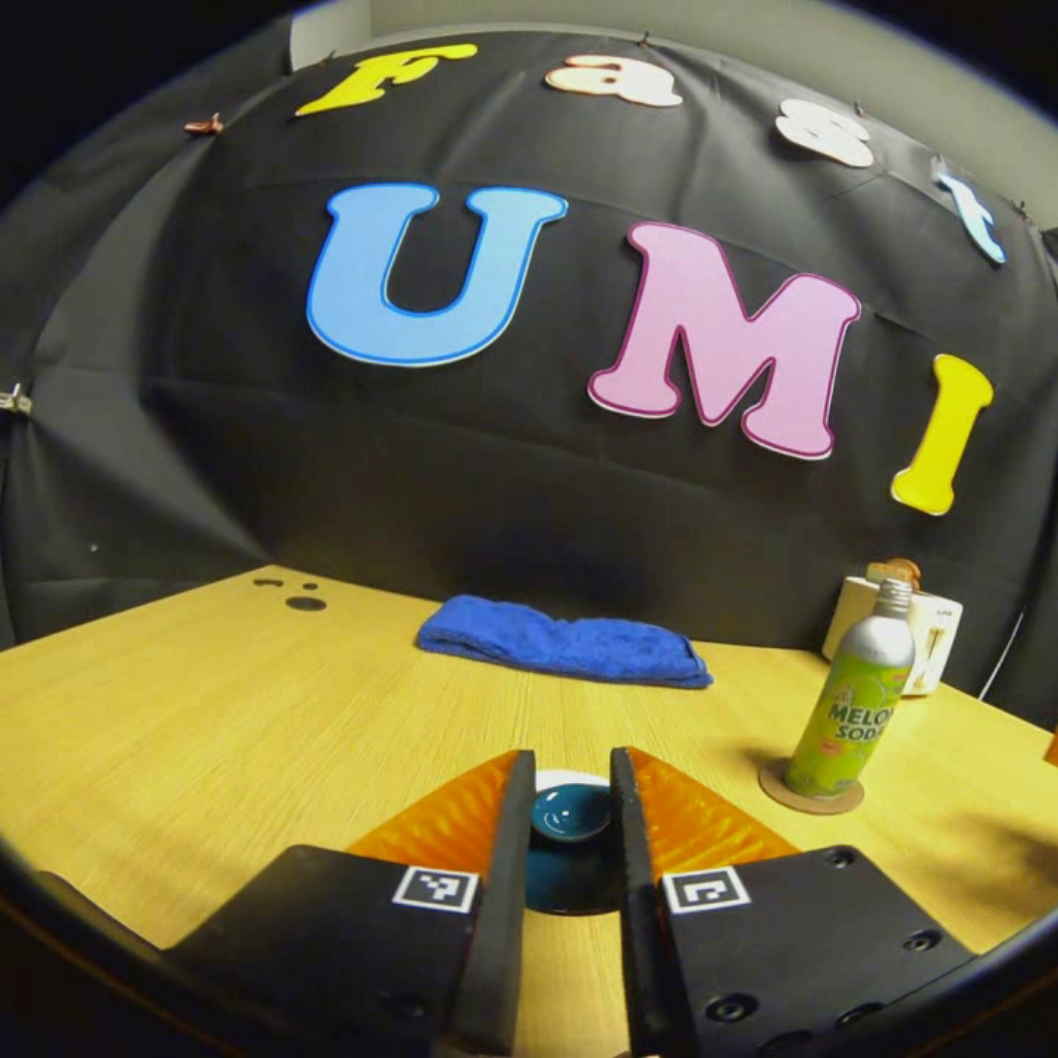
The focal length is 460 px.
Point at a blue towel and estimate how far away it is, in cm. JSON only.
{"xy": [617, 651], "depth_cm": 53.3}
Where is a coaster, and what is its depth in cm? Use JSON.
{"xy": [828, 805], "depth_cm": 24.2}
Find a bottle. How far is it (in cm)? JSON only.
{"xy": [873, 659], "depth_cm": 24.5}
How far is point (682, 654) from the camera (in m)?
0.526
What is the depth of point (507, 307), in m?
0.511
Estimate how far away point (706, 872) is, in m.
0.064
